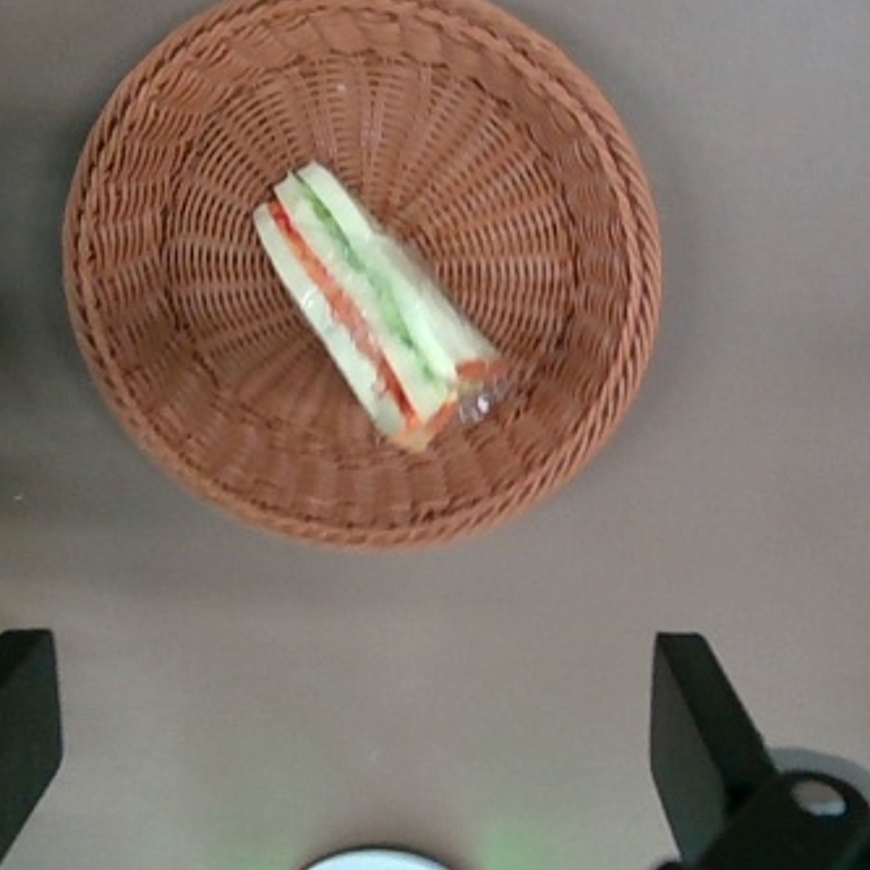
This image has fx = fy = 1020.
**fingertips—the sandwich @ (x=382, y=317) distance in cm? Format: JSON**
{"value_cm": 29.7}

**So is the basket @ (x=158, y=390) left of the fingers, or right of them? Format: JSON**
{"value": "left"}

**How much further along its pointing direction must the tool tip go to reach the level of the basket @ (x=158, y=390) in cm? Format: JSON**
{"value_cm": 37.2}

